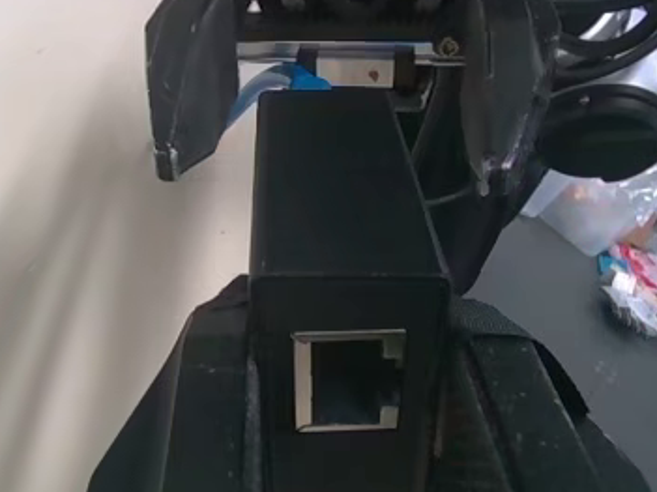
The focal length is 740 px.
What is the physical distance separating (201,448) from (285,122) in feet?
0.194

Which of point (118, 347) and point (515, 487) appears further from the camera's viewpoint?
point (118, 347)

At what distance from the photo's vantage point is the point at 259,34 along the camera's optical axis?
6.77 inches

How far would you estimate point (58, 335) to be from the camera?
9.96 inches

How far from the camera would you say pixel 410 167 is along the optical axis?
99 millimetres

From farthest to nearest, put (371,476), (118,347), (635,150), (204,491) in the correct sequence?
(635,150) → (118,347) → (371,476) → (204,491)

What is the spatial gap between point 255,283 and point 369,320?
13 mm

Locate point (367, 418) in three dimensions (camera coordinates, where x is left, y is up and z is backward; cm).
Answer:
(-0.4, -1.9, -8.3)

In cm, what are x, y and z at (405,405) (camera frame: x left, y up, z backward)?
(-0.8, -1.8, -8.3)

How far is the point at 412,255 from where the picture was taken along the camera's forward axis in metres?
0.080

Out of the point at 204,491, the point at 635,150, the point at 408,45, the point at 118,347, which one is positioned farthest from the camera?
the point at 635,150

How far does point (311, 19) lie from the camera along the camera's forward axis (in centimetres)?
17.4

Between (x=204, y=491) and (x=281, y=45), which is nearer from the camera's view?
(x=204, y=491)

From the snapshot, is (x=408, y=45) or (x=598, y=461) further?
(x=408, y=45)

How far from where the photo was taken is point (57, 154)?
1.102ft

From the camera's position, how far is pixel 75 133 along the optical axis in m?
0.356

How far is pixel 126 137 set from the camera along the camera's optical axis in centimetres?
37.8

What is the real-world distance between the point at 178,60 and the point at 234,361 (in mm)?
79

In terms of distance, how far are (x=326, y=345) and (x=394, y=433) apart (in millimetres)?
14

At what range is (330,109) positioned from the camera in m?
0.114

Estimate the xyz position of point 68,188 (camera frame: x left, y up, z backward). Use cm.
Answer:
(11.5, 2.6, -32.0)

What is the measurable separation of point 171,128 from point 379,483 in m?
0.071
